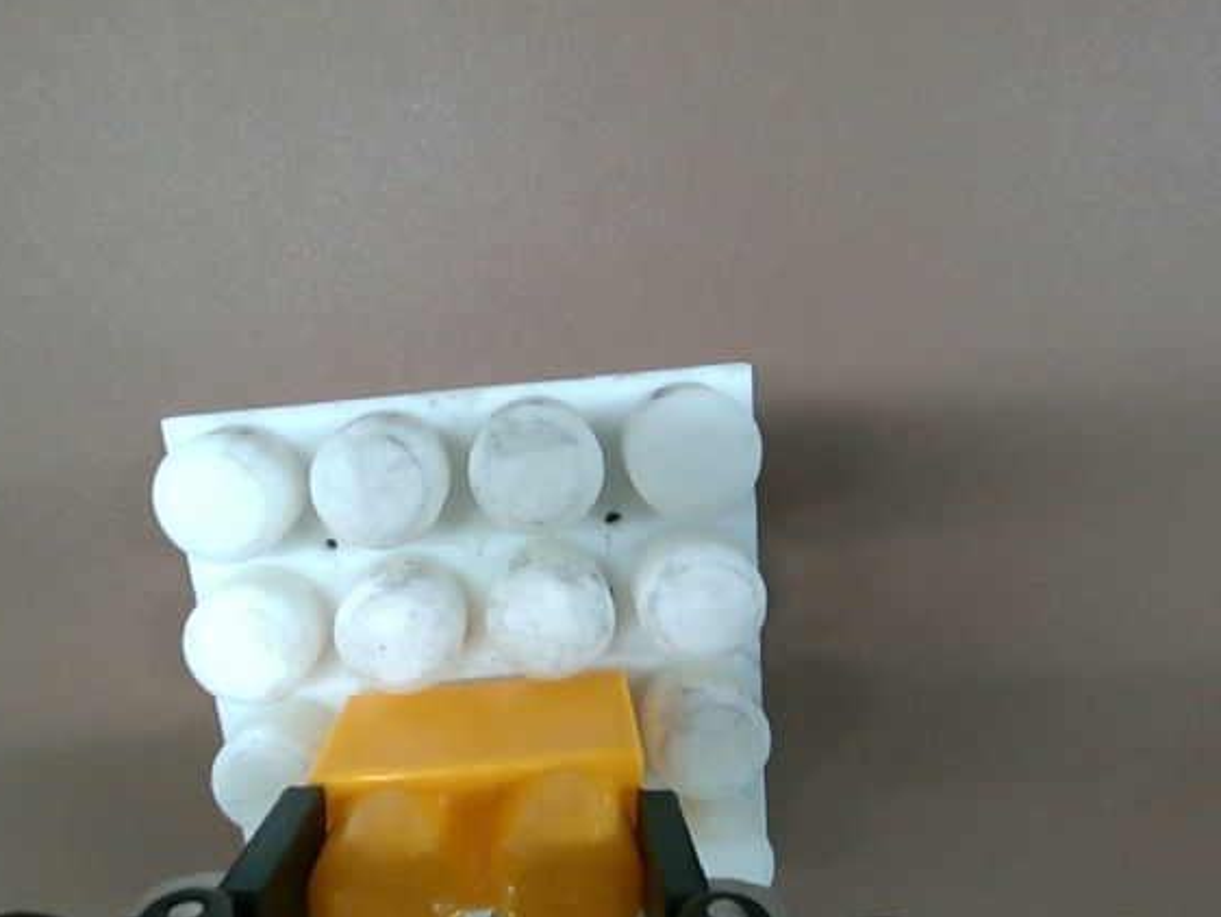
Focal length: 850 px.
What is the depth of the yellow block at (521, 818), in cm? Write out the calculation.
Real span ≈ 5.4 cm
Endpoints: (328, 836), (633, 808)
Apparent span = sqrt((633 - 328)^2 + (836 - 808)^2) = 306 px
Distance from the camera = focal length * real span / apparent span = 850 * 5.4 / 306 = 15.0 cm
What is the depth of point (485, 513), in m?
0.181
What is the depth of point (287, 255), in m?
0.180
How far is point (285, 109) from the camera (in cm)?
17.3
